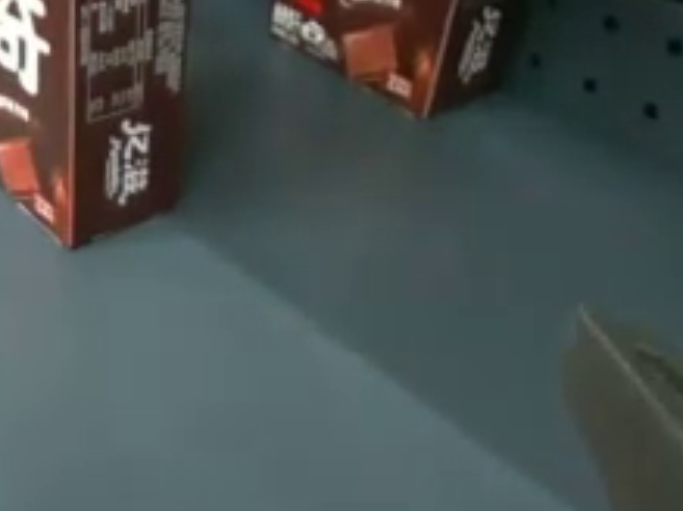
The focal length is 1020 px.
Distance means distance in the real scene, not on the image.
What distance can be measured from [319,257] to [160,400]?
3.28 inches

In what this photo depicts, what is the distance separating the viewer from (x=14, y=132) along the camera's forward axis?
32.7 centimetres

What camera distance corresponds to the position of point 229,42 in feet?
1.46

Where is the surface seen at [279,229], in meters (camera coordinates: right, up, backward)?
(-0.022, 0.009, -0.351)

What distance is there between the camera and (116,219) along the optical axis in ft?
1.09

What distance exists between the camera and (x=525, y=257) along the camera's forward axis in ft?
1.18

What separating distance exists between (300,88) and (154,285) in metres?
0.13

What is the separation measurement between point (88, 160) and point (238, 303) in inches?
2.55

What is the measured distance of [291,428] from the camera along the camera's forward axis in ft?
0.93

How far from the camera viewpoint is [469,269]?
0.35 m

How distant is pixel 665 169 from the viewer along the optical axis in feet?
1.33

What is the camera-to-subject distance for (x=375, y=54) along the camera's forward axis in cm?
41.5

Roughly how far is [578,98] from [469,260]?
99mm

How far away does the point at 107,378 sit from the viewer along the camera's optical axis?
285 mm

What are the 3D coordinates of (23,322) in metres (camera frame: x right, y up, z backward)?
(-0.095, -0.019, -0.297)

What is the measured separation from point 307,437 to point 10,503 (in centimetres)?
8.3

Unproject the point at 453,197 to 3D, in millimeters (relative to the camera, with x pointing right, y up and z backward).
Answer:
(37, 20, -378)
